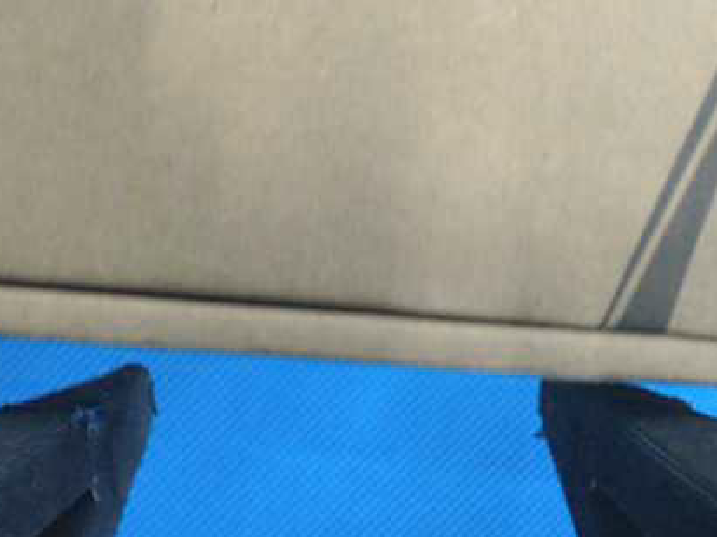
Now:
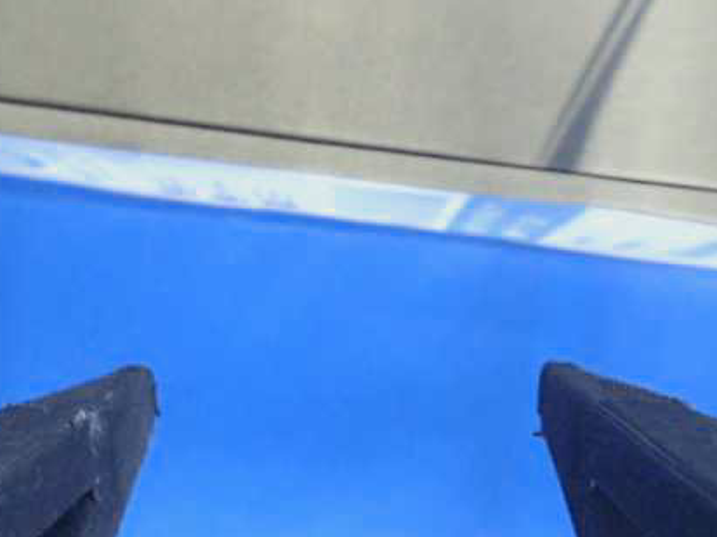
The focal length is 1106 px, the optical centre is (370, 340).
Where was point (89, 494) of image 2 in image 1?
on the gripper
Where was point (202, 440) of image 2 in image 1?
out of view
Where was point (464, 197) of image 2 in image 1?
moved
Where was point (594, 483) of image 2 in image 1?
on the gripper
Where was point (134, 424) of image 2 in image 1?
on the gripper
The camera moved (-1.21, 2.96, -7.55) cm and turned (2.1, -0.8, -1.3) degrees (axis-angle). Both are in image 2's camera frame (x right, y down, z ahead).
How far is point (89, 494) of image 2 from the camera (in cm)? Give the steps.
Match in image 1: it moves with the camera, so can't triangulate
Depth by eye: about 14.2 cm
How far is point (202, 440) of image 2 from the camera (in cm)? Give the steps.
Match in image 1: out of view, so can't triangulate
Depth by eye: about 26.3 cm
